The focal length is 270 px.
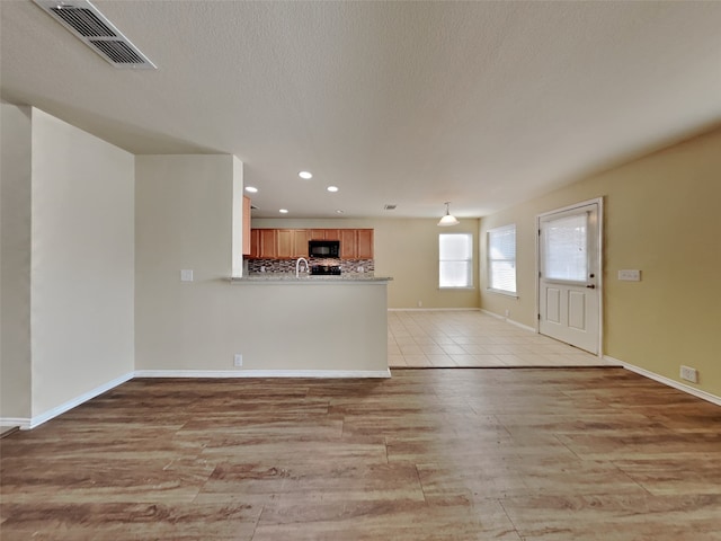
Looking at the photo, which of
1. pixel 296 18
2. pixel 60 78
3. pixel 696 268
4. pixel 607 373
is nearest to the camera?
pixel 296 18

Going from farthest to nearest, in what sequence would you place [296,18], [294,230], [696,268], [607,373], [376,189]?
[294,230] > [376,189] > [607,373] > [696,268] > [296,18]

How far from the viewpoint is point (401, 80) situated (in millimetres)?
1622

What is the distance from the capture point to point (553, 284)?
4.24 m

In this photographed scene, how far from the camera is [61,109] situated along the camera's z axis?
1.97m

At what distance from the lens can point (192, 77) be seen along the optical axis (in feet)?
5.26

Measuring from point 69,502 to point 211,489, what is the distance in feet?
2.26

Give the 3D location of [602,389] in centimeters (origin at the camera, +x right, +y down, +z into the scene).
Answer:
(235, 116, 261)

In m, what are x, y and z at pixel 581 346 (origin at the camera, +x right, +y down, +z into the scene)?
(3.07, 1.05, 3.71)

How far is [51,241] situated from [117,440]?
160 centimetres

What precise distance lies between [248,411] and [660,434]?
121 inches

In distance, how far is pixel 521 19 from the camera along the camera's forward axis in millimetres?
1222

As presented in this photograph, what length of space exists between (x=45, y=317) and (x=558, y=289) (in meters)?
5.87

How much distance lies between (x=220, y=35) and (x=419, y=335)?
4366 millimetres

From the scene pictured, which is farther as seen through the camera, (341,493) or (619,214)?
(619,214)

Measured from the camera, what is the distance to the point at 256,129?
222cm

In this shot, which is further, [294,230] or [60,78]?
[294,230]

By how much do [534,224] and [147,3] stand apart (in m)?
5.33

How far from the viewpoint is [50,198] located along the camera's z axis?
209 cm

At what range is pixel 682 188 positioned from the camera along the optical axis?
254cm

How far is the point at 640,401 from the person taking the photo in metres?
2.37

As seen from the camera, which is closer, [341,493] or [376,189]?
[341,493]

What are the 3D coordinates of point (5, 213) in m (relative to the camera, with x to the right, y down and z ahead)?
(-2.61, -0.42, 1.96)
